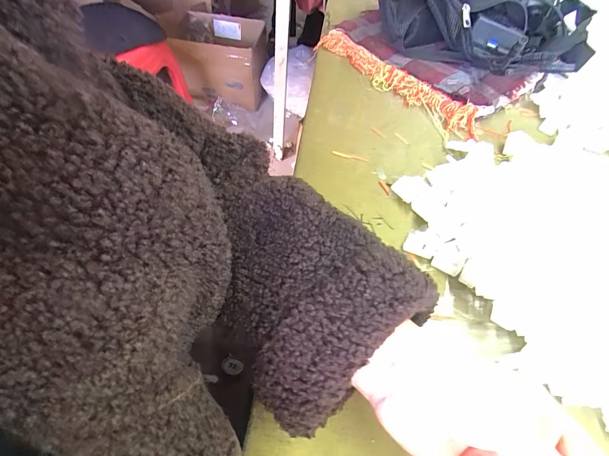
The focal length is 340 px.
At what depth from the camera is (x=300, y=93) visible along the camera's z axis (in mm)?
1490

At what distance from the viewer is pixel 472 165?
378 mm

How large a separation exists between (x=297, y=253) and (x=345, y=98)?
1.092 ft

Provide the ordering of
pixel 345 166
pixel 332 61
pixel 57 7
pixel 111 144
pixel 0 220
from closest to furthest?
pixel 0 220
pixel 111 144
pixel 57 7
pixel 345 166
pixel 332 61

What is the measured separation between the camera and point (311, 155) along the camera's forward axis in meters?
0.402

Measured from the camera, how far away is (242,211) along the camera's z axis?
0.753 feet

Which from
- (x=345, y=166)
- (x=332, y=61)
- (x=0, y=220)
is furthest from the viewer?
(x=332, y=61)

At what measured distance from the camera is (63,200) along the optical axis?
0.121m

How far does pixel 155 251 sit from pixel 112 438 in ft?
0.266

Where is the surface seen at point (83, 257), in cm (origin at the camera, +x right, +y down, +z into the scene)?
(-8.3, 1.1, 12.6)

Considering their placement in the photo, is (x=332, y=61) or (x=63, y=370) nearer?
(x=63, y=370)

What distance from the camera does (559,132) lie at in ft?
1.474

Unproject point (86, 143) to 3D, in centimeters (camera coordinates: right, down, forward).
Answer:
(-8.2, -3.1, 12.5)

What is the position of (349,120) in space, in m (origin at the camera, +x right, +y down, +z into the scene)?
(0.059, -0.142, 0.441)

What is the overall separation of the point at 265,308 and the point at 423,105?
0.390 metres

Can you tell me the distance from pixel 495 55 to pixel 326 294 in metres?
0.479

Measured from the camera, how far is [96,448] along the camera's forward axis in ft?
0.464

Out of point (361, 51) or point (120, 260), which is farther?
point (361, 51)

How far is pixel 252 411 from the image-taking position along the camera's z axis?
24.2 centimetres

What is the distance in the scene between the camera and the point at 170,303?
0.163 m

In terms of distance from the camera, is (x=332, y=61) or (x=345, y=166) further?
(x=332, y=61)

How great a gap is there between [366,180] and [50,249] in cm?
31.4

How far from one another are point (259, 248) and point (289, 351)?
0.236 feet
